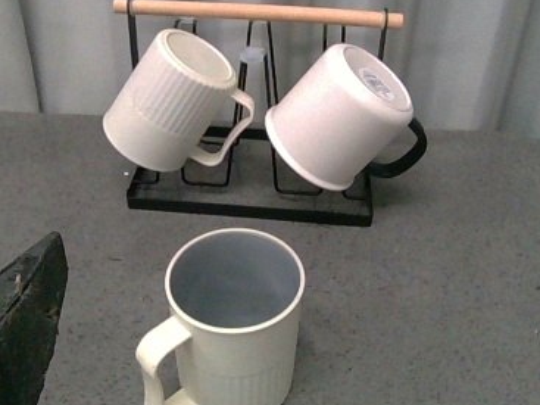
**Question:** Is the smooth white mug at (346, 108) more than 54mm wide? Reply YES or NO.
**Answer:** YES.

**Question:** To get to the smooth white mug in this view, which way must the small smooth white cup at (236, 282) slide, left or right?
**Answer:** right

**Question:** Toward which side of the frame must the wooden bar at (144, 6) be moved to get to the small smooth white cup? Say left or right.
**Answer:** right

